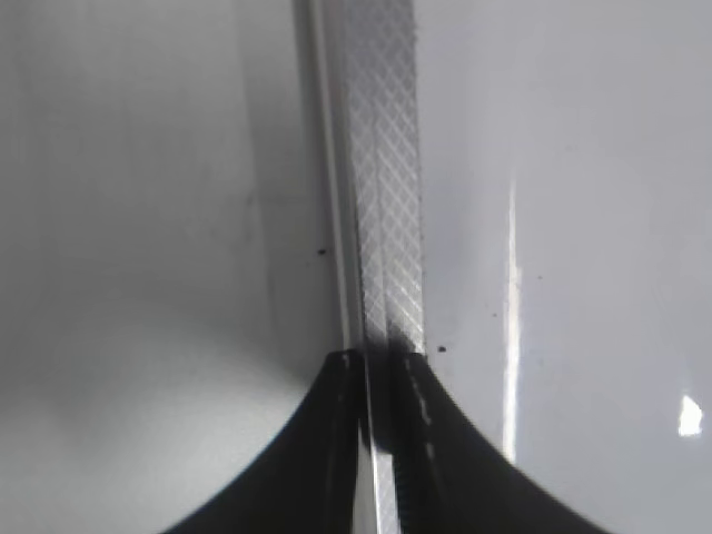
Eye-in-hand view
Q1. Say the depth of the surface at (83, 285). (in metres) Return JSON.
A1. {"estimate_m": 0.107}

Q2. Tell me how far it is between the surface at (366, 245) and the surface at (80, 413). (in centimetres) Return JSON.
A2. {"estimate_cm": 6.7}

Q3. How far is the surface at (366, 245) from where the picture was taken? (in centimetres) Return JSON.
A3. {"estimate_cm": 10.9}

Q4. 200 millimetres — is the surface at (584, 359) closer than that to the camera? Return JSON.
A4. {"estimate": true}

